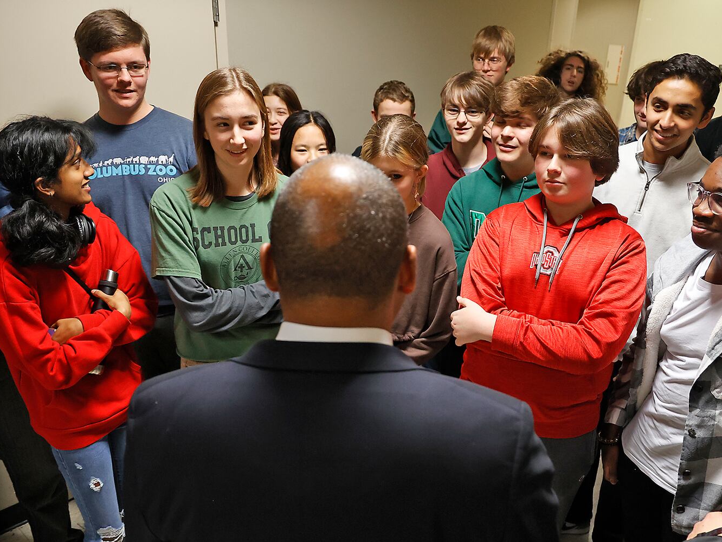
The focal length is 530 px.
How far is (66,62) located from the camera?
230cm

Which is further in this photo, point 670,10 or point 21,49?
point 670,10

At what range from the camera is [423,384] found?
27.6 inches

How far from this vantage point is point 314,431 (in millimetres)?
677

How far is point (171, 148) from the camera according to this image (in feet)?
6.70

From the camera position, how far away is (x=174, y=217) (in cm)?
158

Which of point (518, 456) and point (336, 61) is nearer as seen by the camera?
point (518, 456)

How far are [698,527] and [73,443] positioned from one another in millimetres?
1636

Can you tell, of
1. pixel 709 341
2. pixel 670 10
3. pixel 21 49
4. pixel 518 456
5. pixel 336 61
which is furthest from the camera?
pixel 670 10

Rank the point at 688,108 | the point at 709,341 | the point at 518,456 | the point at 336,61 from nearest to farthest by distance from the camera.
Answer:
1. the point at 518,456
2. the point at 709,341
3. the point at 688,108
4. the point at 336,61

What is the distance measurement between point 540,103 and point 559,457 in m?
1.15

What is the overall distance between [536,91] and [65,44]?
196 cm

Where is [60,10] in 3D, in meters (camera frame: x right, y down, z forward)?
(-1.26, -1.10, 2.26)

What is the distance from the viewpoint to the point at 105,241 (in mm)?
1633

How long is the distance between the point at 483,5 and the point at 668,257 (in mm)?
3324

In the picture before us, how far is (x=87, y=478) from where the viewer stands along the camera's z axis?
1599 millimetres

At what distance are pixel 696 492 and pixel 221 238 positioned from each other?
4.93ft

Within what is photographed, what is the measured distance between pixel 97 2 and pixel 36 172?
128cm

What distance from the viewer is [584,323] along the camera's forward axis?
1.31 metres

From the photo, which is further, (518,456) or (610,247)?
(610,247)

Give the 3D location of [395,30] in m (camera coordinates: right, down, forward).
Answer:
(0.24, -1.63, 3.57)

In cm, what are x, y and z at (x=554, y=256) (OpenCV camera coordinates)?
(52, -4, 140)

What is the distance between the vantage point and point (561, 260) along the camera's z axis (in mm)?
1380
